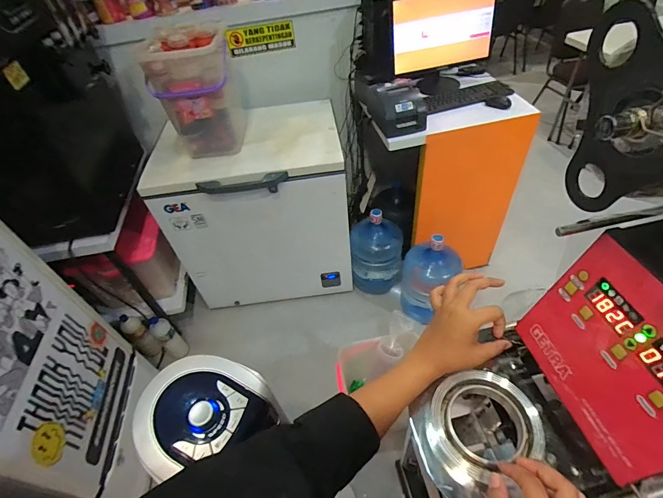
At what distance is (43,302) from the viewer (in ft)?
3.52

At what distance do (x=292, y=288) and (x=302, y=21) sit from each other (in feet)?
4.25

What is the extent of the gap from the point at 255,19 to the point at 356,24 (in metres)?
0.46

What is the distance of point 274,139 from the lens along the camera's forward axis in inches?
58.37

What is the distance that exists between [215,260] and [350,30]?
49.89 inches

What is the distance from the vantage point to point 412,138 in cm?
132.4

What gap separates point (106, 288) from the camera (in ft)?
5.25

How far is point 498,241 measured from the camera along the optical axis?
188.5 centimetres

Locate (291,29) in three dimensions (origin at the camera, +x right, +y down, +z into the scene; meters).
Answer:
(-0.187, -1.016, 1.612)

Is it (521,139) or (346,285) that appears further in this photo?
(346,285)

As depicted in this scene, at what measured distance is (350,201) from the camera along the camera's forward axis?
6.896 ft

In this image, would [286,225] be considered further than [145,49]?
Yes

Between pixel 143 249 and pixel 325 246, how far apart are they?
836 mm

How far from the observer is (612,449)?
1.116 ft

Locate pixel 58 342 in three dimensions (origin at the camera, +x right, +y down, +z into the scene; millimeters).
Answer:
(-865, 298, 1104)

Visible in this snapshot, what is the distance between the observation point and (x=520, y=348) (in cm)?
48.2

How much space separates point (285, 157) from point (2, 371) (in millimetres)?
1076

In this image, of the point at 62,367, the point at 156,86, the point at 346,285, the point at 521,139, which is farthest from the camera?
the point at 346,285

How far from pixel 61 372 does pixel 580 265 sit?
136.6 cm

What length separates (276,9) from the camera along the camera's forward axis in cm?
155.6

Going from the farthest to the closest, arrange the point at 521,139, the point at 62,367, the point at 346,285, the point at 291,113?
the point at 346,285
the point at 291,113
the point at 521,139
the point at 62,367

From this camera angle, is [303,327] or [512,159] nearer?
[512,159]

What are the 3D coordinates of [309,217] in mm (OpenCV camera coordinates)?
(-106, -149, 1643)
